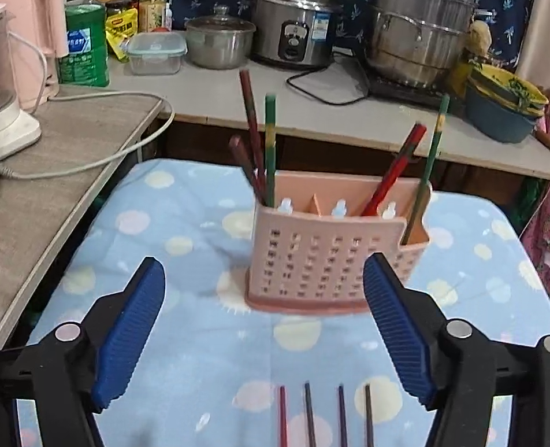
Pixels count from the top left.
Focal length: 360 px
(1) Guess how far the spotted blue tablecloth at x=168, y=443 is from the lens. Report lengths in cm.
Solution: 26.8
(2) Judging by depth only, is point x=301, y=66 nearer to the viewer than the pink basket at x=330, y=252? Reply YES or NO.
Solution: NO
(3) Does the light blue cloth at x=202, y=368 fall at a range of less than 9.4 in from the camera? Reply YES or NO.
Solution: NO
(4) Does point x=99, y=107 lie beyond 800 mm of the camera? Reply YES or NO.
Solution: NO
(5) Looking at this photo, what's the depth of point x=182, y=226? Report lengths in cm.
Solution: 47.3
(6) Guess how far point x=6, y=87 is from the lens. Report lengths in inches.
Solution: 17.3
